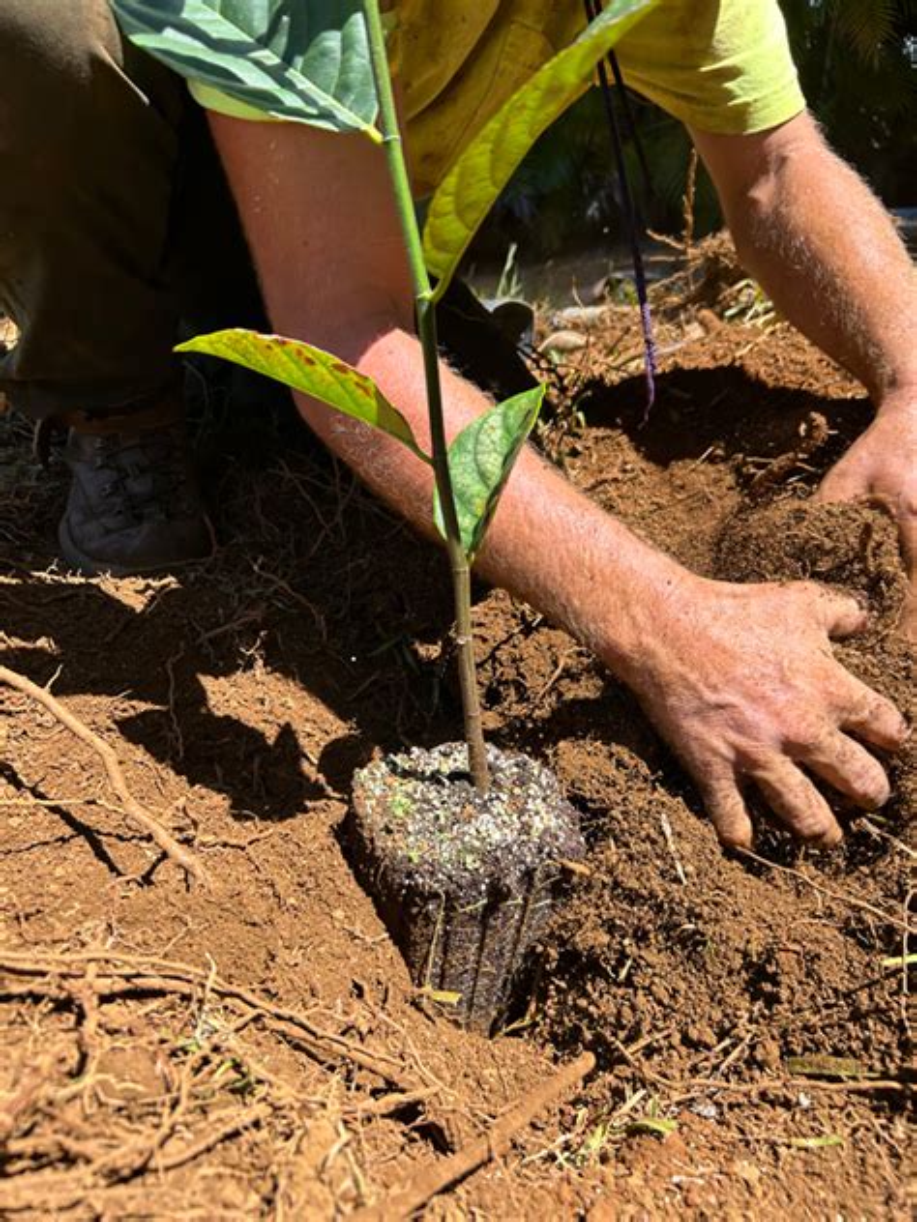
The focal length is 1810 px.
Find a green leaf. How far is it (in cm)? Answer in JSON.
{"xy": [308, 376], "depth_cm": 94.2}
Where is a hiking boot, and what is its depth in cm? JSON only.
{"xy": [132, 495], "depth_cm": 144.2}
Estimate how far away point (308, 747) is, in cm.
122.8
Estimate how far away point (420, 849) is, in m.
1.06
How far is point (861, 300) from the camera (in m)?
1.31
